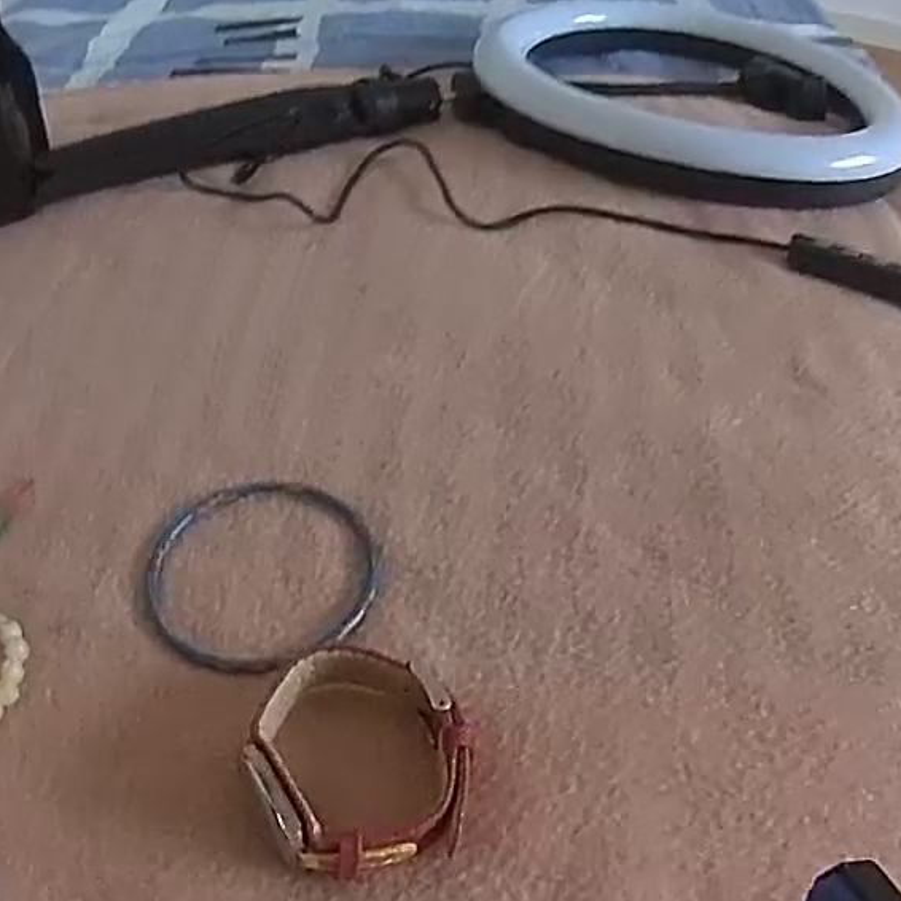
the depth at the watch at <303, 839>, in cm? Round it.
It's roughly 23 centimeters from the lens.
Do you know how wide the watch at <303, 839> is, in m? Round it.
The watch at <303, 839>: about 0.05 meters.
